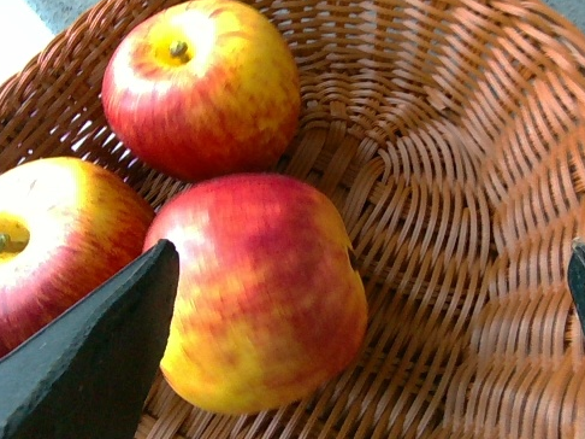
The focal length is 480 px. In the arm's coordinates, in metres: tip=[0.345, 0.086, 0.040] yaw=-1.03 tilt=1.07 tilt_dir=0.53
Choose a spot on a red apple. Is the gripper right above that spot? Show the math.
Red apple: at (269, 323)
Where the gripper would land: (349, 311)
Error right in the picture ≈ -0.022 m
Error up in the picture ≈ -0.006 m
Picture right, in the arm's axes = (cos(yaw), sin(yaw)) = (cos(-1.03), sin(-1.03)) = (0.515, -0.857)
Picture up, in the arm's axes = (-sin(yaw), cos(yaw)) = (0.857, 0.515)
Move = error right × picture right + error up × picture up = -0.022 × (0.515, -0.857) + (-0.006) × (0.857, 0.515) = (-0.016, 0.016) m
New position = tip + move = (0.345, 0.086) + (-0.016, 0.016) = (0.329, 0.102) m
Length of the move = √((-0.016)² + 0.016²) = 0.023 m
Lined up (within 0.02 m)? 0.023 ≥ 0.02, so no
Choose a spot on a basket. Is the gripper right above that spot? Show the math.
Basket: at (468, 136)
Where the gripper would land: (349, 311)
Error right in the picture ≈ 0.063 m
Error up in the picture ≈ 0.093 m
Picture right, in the arm's axes = (cos(yaw), sin(yaw)) = (cos(-1.03), sin(-1.03)) = (0.515, -0.857)
Picture up, in the arm's axes = (-sin(yaw), cos(yaw)) = (0.857, 0.515)
Move = error right × picture right + error up × picture up = 0.063 × (0.515, -0.857) + 0.093 × (0.857, 0.515) = (0.112, -0.006) m
New position = tip + move = (0.345, 0.086) + (0.112, -0.006) = (0.457, 0.080) m
Length of the move = √(0.112² + (-0.006)²) = 0.112 m
Lined up (within 0.02 m)? 0.112 ≥ 0.02, so no
